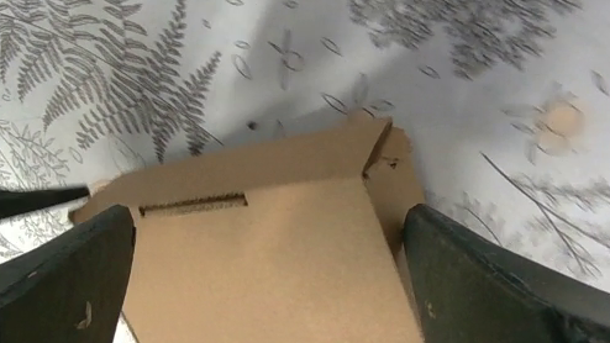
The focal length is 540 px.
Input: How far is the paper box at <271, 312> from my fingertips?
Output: It's 5.1 cm.
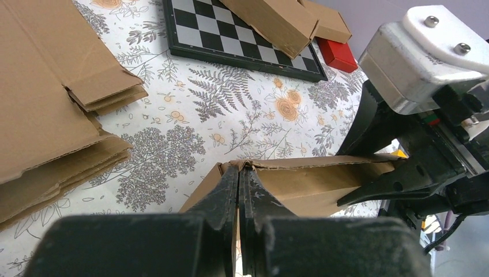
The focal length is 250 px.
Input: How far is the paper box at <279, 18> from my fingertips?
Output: It's 35.8 cm.
